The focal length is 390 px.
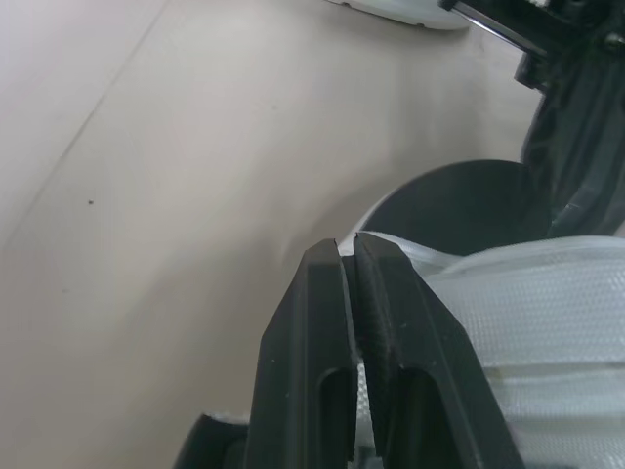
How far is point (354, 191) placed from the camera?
15.5cm

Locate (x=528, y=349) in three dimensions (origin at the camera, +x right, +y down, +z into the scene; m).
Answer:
(0.043, 0.023, 0.076)

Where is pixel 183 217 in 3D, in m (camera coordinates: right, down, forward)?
(-0.046, -0.006, 0.136)

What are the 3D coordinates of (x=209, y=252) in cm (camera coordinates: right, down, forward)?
(-3.5, 0.6, 13.0)

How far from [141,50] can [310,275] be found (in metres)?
0.161

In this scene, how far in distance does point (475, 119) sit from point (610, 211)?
108mm

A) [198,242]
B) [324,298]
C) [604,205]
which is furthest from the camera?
[198,242]

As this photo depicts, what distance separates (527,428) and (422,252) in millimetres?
47

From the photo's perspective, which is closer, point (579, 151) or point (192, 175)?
point (579, 151)

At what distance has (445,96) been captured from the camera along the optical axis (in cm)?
19.9

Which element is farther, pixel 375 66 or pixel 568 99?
pixel 375 66

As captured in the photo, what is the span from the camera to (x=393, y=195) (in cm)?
13.2

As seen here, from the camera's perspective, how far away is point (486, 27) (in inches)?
4.92

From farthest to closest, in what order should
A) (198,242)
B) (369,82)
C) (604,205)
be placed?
(369,82) > (198,242) > (604,205)

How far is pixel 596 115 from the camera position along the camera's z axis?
0.343 ft

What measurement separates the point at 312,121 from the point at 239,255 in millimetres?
75

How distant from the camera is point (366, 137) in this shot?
0.570 ft

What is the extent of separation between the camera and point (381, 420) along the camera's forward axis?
0.207 feet

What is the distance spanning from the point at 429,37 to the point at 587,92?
0.136 metres

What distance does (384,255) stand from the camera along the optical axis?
0.077 metres

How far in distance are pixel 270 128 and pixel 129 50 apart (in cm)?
7.8

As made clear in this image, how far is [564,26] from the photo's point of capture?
11.7 cm

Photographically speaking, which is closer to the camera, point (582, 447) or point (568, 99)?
point (582, 447)
